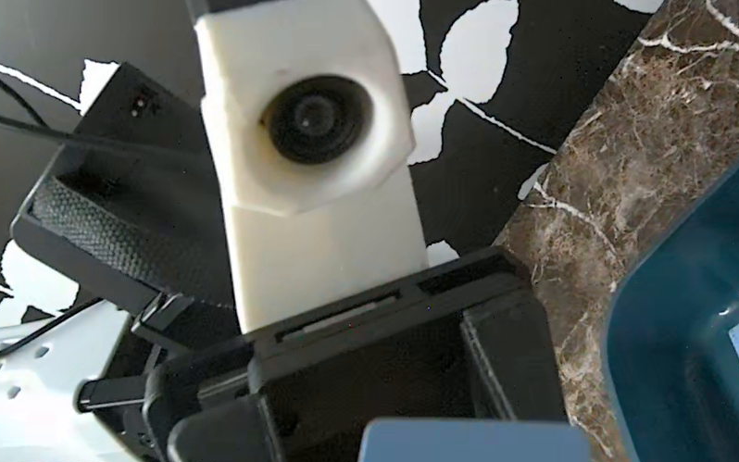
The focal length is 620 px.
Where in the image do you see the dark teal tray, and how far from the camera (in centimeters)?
(666, 415), 32.3 centimeters

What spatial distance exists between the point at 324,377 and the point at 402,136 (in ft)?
0.179

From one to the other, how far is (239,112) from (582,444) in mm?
79

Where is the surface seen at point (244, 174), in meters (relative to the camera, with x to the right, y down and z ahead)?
(-0.023, -0.010, 0.127)

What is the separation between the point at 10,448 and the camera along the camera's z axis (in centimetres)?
30.6

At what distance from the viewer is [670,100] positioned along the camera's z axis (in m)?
0.476

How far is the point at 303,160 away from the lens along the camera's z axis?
13.1 cm

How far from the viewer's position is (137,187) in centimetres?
20.5

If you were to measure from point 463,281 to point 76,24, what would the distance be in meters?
0.540

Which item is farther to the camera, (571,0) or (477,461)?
(571,0)

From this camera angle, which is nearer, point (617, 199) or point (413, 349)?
point (413, 349)

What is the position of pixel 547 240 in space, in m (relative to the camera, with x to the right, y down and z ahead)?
(0.166, 0.008, 0.552)

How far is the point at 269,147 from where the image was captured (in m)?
0.126

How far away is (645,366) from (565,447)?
0.988 feet

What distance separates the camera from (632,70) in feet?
1.766

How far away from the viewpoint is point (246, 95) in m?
0.116

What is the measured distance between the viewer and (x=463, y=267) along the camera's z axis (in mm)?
171

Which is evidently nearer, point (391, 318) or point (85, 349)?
point (391, 318)
